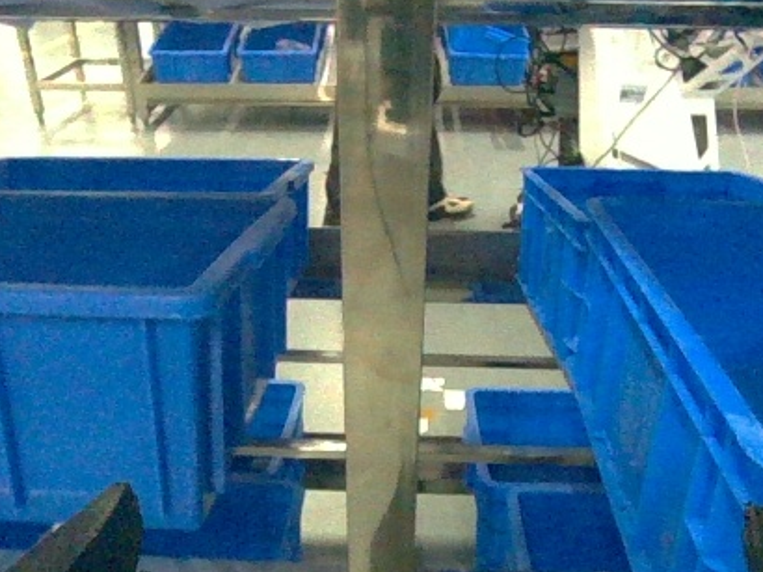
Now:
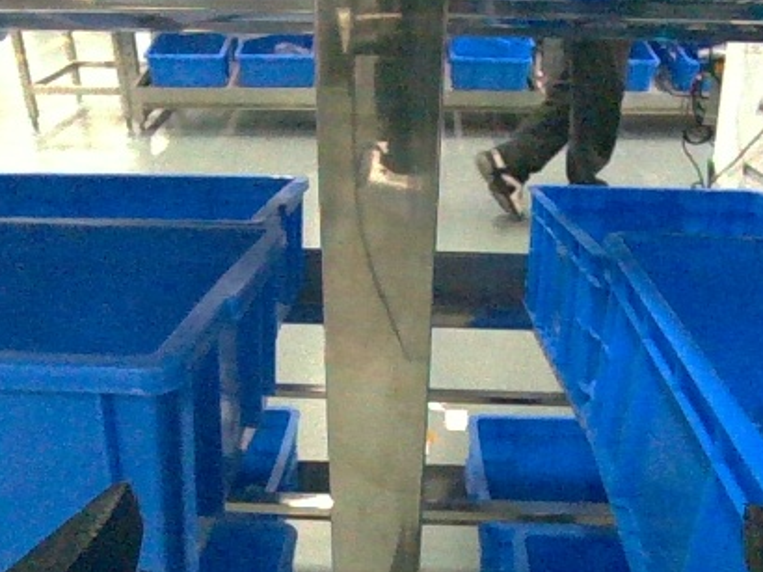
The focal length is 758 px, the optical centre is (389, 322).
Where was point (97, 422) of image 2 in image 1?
[141, 343]
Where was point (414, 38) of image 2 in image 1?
[412, 1]
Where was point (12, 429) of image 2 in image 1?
[67, 352]
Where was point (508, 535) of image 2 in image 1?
[503, 494]
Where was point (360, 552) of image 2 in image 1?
[368, 439]
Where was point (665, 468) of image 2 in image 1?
[633, 393]
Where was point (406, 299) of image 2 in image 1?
[406, 213]
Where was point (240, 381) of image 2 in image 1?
[257, 329]
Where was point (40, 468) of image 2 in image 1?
[90, 387]
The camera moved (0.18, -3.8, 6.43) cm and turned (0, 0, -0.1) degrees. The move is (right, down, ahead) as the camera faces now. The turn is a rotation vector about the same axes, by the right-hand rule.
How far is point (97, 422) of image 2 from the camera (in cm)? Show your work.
Match in image 1: (141, 343)
Lens distortion: small
Without the rotation = (141, 343) rotated by (0, 0, 0.1) degrees = (141, 343)
Parallax in y = 343 - 422 = -79 px
Pixels from centre = 343 - 322 = 21 px
Depth = (focal length * move down - pixels from centre * move ahead) / parallax = (758 * (-3.8) - 21 * 6.43) / (-79) = (-2880.4 - 135.03) / (-79) = -3015.43 / (-79) = 38.2 cm
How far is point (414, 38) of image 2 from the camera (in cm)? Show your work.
Match in image 1: (412, 1)
Lens distortion: small
Without the rotation = (412, 1) rotated by (0, 0, 0.1) degrees = (413, 1)
Parallax in y = 1 - 38 = -37 px
Pixels from centre = 1 - 322 = -321 px
Depth = (focal length * move down - pixels from centre * move ahead) / parallax = (758 * (-3.8) - (-321) * 6.43) / (-37) = (-2880.4 - (-2064.03)) / (-37) = -816.37 / (-37) = 22.1 cm
